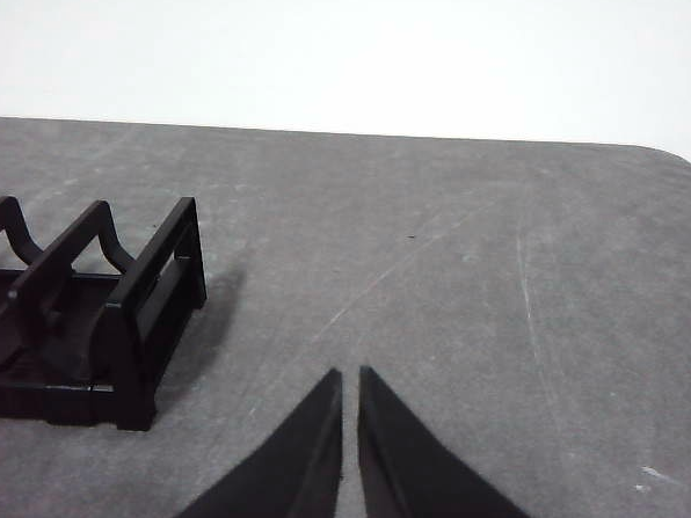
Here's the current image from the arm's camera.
[INFO] pixel (x=577, y=335) camera distance: 34.8 cm.
[INFO] sensor-to-pixel (x=19, y=478) distance: 24.1 cm.
[INFO] lens-to-pixel (x=481, y=490) distance: 7.3 cm.
[INFO] pixel (x=341, y=7) distance from lens: 63.0 cm.
